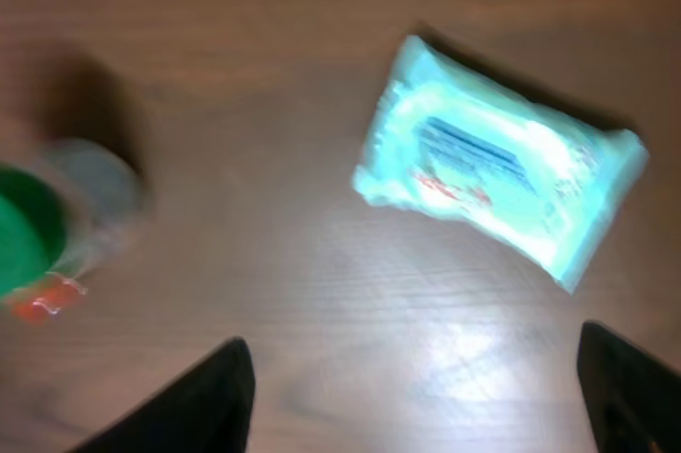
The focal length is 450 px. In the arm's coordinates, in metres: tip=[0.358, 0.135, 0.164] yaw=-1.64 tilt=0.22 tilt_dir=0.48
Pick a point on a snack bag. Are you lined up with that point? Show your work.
Snack bag: at (481, 158)
Spot straight below the gripper: (435, 203)
Offset right in the picture ~ 0.023 m
Offset up in the picture ~ 0.024 m
Picture right, in the arm's axes = (cos(yaw), sin(yaw)) = (cos(-1.64), sin(-1.64)) = (-0.069, -0.998)
Picture up, in the arm's axes = (-sin(yaw), cos(yaw)) = (0.998, -0.069)
Move = offset right * picture right + offset up * picture up = 0.023 * (-0.069, -0.998) + 0.024 * (0.998, -0.069) = (0.022, -0.025) m
Goal = tip + move = (0.358, 0.135) + (0.022, -0.025) = (0.380, 0.110) m
Length of the move = sqrt(0.022**2 + (-0.025)**2) = 0.033 m
Lined up (within 0.02 m)? 0.033 >= 0.02, so no
